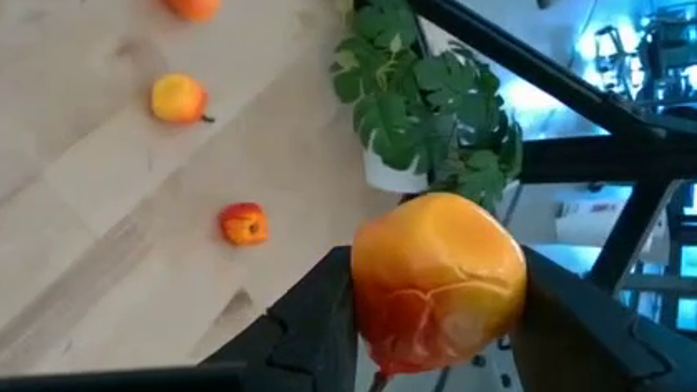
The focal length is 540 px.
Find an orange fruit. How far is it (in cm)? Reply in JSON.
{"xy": [437, 258], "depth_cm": 8.7}
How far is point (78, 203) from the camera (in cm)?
27.6
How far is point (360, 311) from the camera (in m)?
0.09
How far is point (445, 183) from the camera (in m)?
0.44
